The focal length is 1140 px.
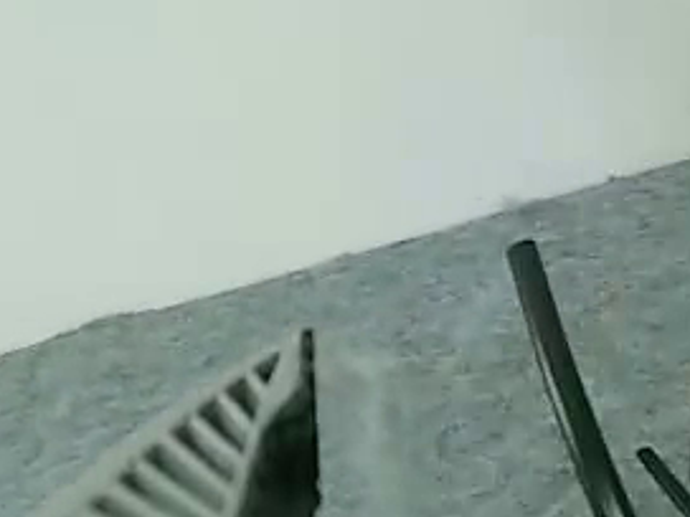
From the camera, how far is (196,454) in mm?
107

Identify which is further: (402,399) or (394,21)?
(394,21)

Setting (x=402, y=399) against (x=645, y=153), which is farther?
(x=645, y=153)

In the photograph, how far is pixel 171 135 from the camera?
480 mm

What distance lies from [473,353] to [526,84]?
12.9 centimetres

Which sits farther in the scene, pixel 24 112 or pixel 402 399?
pixel 24 112

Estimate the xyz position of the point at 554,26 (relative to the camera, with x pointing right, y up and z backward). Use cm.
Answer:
(8.9, 9.8, -47.4)

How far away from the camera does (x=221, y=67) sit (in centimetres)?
46.9

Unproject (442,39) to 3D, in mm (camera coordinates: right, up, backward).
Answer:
(41, 92, -472)

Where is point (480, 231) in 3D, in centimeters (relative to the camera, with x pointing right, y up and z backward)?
(6.0, 1.2, -50.1)

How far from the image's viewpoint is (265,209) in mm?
499

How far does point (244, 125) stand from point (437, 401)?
150 mm

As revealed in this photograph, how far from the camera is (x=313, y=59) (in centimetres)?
47.2

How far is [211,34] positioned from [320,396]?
153 millimetres

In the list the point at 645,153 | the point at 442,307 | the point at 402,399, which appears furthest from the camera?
the point at 645,153

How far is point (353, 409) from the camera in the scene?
41.3cm

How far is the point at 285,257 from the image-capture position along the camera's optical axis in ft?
1.67

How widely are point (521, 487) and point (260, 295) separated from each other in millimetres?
180

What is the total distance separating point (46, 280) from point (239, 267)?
0.265ft

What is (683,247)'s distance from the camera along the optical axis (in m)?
0.45

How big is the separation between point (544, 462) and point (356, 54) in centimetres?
19.3

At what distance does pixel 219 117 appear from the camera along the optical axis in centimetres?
47.9

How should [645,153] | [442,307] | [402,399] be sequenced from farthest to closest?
[645,153] > [442,307] > [402,399]
